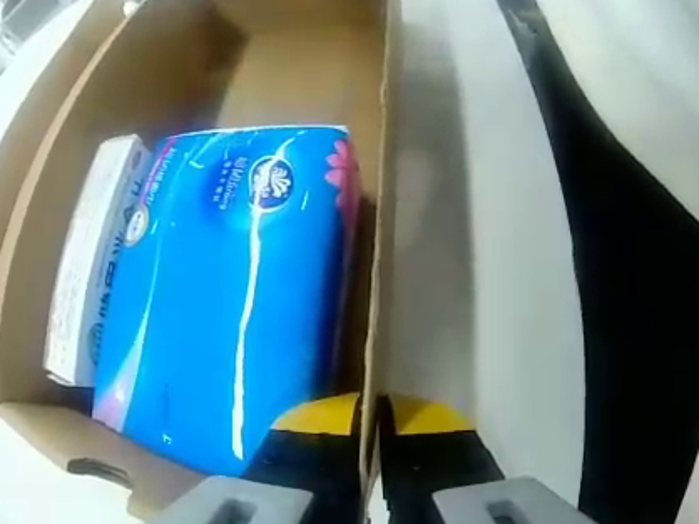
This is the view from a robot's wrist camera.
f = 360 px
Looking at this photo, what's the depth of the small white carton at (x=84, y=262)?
12.1 cm.
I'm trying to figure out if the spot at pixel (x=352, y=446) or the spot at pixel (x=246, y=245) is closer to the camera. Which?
The spot at pixel (x=352, y=446).
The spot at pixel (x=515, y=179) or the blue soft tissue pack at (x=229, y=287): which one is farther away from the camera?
The spot at pixel (x=515, y=179).
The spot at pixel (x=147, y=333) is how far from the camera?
11.2 cm.
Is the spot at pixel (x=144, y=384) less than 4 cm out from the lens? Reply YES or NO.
NO.
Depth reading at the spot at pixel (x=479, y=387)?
14.5 cm.
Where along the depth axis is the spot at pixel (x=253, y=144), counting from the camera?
12.6 cm.
